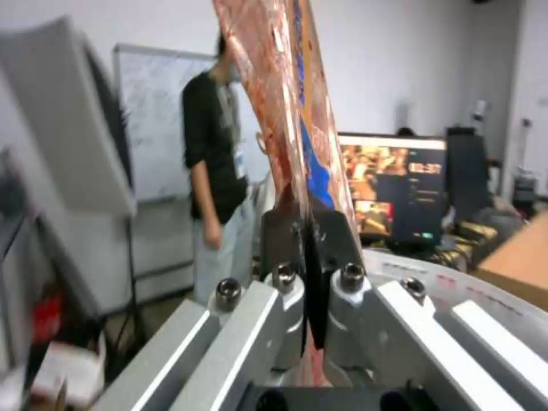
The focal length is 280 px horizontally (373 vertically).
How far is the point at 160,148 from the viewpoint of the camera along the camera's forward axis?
94.16 inches

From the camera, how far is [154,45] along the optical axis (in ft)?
7.495

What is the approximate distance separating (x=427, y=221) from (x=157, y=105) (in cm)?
210.7

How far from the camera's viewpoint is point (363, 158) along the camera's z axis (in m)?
1.351

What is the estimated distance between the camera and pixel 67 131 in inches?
52.04

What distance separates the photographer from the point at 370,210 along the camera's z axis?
4.435 feet

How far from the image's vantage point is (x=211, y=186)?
1.431 meters

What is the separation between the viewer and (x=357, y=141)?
1.342m

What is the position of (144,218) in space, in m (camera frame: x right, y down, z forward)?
(-1.168, 0.091, 2.512)

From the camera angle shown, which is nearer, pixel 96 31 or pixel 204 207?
pixel 204 207

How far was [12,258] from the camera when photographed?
140.4 cm

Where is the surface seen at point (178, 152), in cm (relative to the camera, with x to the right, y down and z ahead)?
(-84.1, -34.8, 245.8)

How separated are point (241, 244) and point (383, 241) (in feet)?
2.595

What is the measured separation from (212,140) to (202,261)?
478mm

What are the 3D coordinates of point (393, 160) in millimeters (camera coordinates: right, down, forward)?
(569, -158, 1317)

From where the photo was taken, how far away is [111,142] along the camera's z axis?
4.188 feet

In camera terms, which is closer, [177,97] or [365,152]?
[365,152]

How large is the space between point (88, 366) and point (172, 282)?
131.7 cm

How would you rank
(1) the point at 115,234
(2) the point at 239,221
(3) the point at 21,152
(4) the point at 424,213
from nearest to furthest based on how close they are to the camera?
1. (4) the point at 424,213
2. (2) the point at 239,221
3. (3) the point at 21,152
4. (1) the point at 115,234

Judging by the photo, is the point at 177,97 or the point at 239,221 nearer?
the point at 239,221

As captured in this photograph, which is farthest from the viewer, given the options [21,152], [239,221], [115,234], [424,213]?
[115,234]

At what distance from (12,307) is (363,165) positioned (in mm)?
1869

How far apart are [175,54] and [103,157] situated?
4.259 feet
